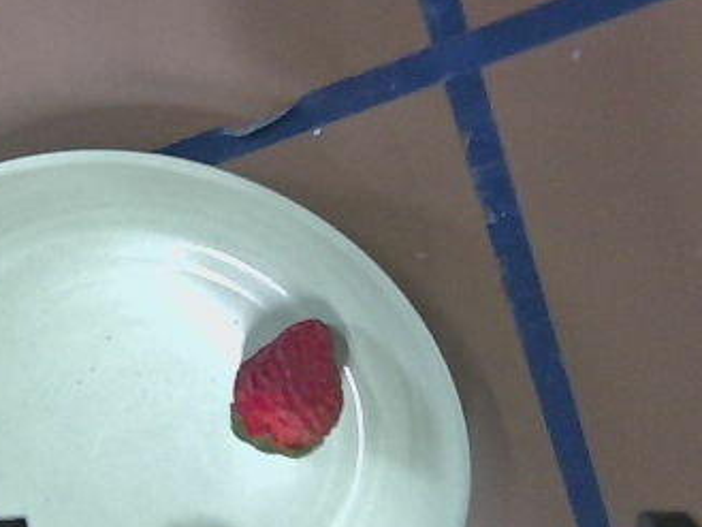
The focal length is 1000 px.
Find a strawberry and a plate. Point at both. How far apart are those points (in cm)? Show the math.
Strawberry: pixel (286, 393), depth ≈ 26.6 cm
Plate: pixel (24, 348), depth ≈ 29.6 cm
Difference across the image ≈ 7.8 cm
Depth difference = 29.6 − 26.6 = 3.0 cm
Distance = √(difference across the image² + depth difference²) = √(7.8² + 3.0²) = 8.4 cm
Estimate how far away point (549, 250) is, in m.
0.274
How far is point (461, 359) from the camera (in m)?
0.291
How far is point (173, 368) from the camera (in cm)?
29.6
